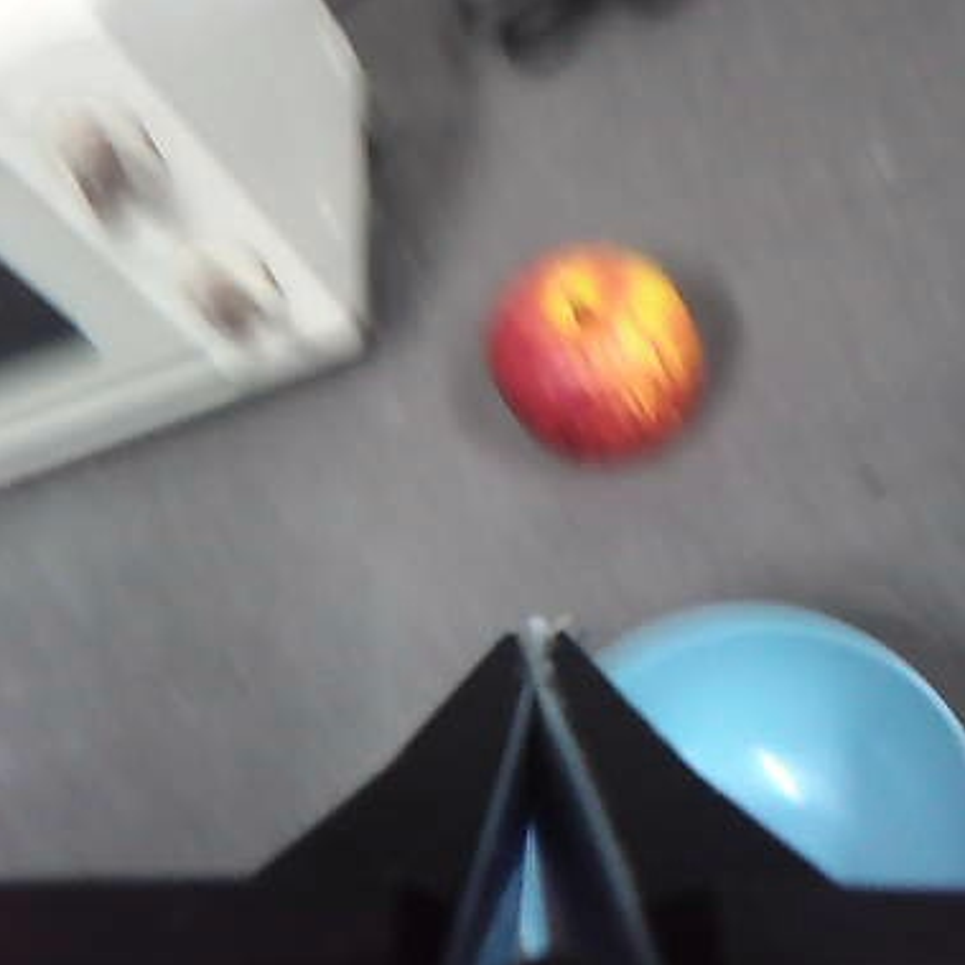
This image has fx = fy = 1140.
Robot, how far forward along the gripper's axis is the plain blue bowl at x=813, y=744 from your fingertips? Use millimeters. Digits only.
161
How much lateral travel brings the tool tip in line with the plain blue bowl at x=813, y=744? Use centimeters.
7.9 to the right
